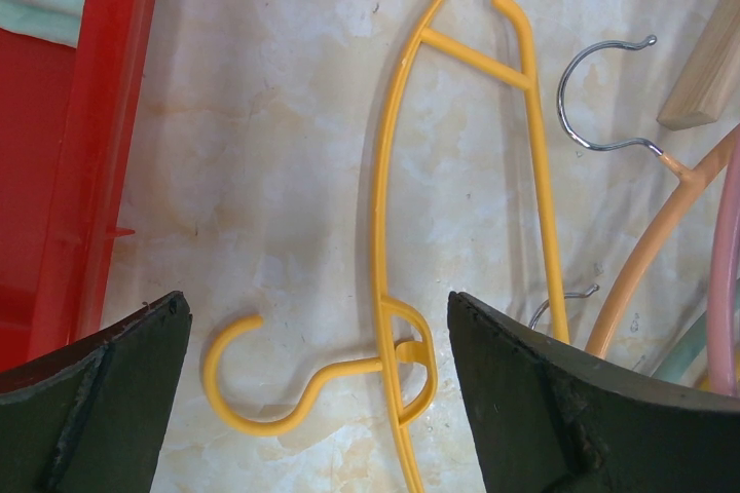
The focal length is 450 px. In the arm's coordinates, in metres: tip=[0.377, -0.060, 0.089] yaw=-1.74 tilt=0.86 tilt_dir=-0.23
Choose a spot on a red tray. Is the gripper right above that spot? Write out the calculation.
Red tray: at (6, 107)
Going straight down, the gripper lands at: (307, 283)
Error right in the image ≈ -0.139 m
Error up in the image ≈ 0.082 m
Image right, in the arm's axes = (cos(yaw), sin(yaw)) = (cos(-1.74), sin(-1.74)) = (-0.168, -0.986)
Image up, in the arm's axes = (-sin(yaw), cos(yaw)) = (0.986, -0.168)
Move = error right × image right + error up × image up = -0.139 × (-0.168, -0.986) + 0.082 × (0.986, -0.168) = (0.104, 0.123) m
Target = tip + move = (0.377, -0.060) + (0.104, 0.123) = (0.481, 0.063) m
Distance to move = √(0.104² + 0.123²) = 0.161 m
Lined up (within 0.02 m)? 0.161 ≥ 0.02, so no
